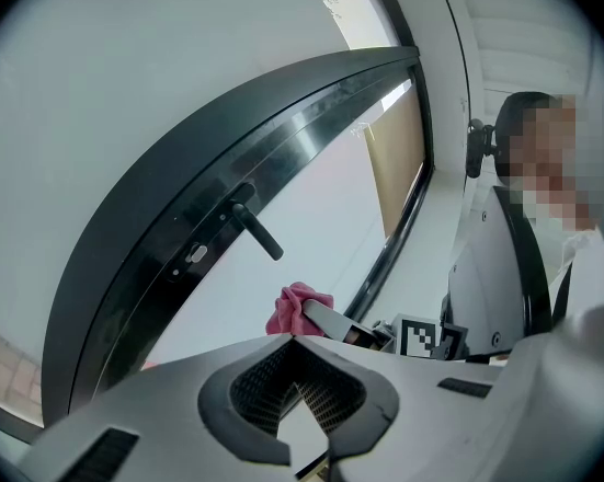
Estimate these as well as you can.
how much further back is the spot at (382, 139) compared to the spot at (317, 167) 19.1 centimeters, approximately.
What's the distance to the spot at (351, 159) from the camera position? Depth: 51.1 centimeters.
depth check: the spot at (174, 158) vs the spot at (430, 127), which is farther It would be the spot at (430, 127).
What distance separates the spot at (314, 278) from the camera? 58.2 centimeters.
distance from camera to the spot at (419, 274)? It's about 99.4 centimeters away.
